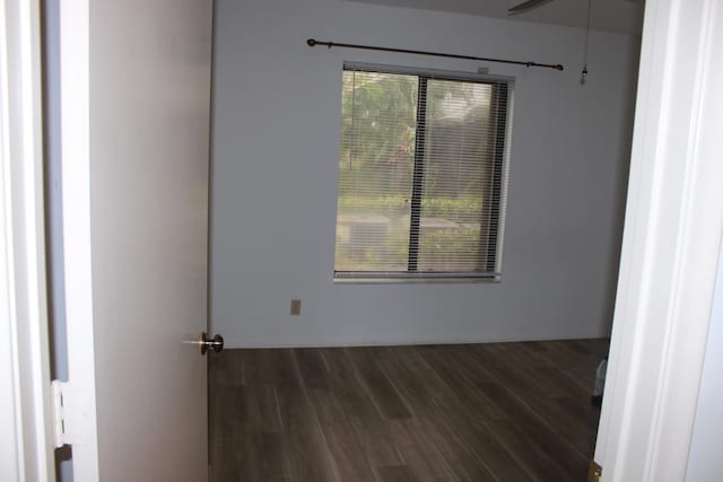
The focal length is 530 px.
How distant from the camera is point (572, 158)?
447 cm

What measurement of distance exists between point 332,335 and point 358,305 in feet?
1.04

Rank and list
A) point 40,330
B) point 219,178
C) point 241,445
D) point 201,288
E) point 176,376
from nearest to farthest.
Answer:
point 40,330, point 176,376, point 201,288, point 241,445, point 219,178

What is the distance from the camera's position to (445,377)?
3688 millimetres

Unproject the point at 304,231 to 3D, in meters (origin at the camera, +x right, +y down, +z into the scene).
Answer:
(-0.44, -0.07, 4.04)

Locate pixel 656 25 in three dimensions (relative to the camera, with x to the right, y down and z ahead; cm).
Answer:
(45, -33, 81)

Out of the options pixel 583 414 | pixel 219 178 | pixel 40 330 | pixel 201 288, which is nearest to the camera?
pixel 40 330

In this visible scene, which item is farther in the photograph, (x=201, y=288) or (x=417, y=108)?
(x=417, y=108)

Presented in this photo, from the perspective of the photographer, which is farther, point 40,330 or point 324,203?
point 324,203

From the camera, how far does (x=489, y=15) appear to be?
405 centimetres

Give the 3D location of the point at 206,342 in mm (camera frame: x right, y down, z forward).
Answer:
(-445, 291, 1515)

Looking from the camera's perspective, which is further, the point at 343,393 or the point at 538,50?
the point at 538,50

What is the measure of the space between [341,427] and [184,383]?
1.82 meters

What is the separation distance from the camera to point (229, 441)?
106 inches

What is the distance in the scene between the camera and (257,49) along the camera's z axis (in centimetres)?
379

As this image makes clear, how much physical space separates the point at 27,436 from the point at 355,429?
240 cm

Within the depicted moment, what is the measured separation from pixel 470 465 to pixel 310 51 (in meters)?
2.94

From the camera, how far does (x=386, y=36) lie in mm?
3963

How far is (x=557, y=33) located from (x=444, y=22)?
3.22ft

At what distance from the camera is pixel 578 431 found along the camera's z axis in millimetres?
2998

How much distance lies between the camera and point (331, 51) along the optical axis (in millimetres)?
3895

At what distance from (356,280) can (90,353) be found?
137 inches

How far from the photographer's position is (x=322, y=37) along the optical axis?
3.87 m
